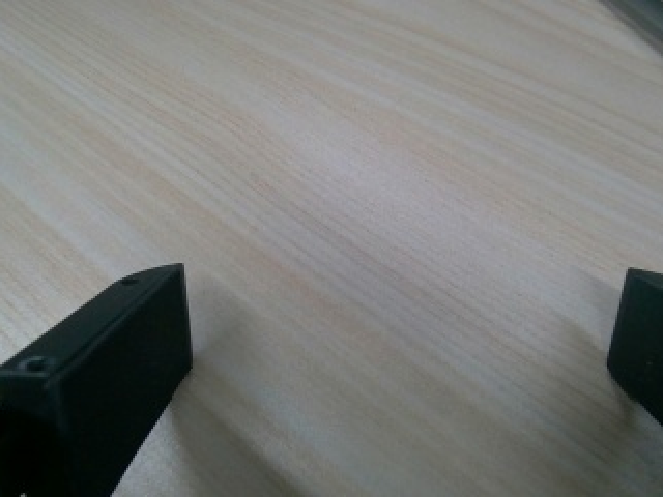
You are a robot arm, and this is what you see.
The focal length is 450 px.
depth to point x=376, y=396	9.4 centimetres
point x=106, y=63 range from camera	14.4 centimetres
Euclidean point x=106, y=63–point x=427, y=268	11.9 centimetres
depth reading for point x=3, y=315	10.5 centimetres
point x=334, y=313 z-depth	10.3 centimetres
